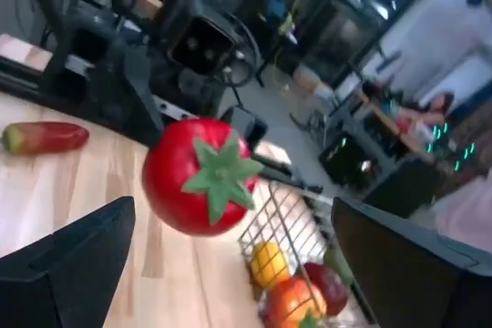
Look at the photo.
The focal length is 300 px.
If two balls were rolled at equal speed straight from the camera, one to the red pepper located at column 30, row 138 and one to the red tomato located at column 172, row 164, which object would be hit first, the red tomato located at column 172, row 164 or the red pepper located at column 30, row 138? Format: JSON
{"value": "the red tomato"}
If a text caption were centered exactly between the red tomato located at column 172, row 164 and the red pepper located at column 30, row 138, on which side of the caption would the red pepper located at column 30, row 138 be: left or right? Format: JSON
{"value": "left"}
Which way should the gripper move sideways to bump into the red pepper located at column 30, row 138, right or left, from the camera's view? Format: JSON
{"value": "left"}
